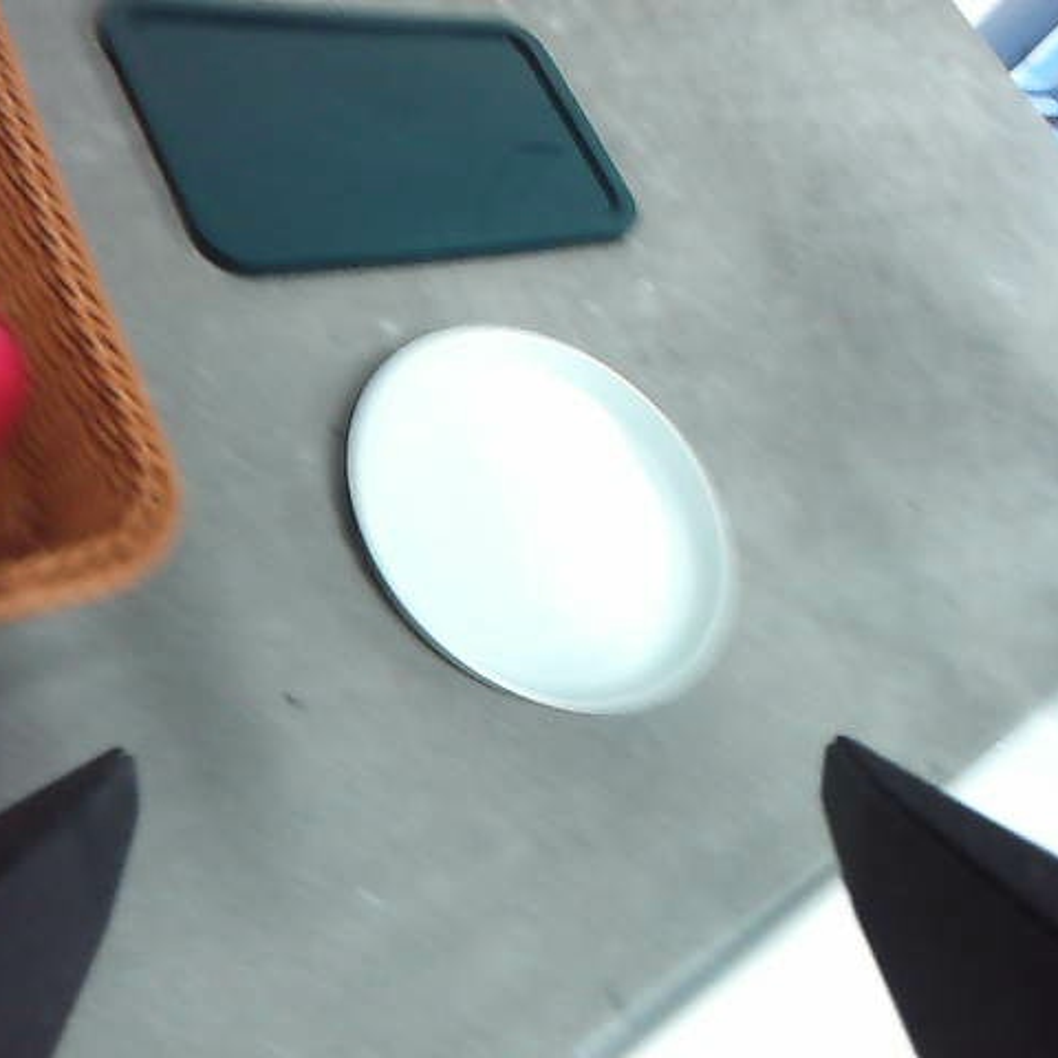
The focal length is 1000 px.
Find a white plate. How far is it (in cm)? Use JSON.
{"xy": [538, 516], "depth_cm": 45.4}
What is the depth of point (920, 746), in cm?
49.6
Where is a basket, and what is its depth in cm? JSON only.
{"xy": [67, 516], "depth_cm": 33.3}
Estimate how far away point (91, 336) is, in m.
0.33
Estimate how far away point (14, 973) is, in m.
0.10
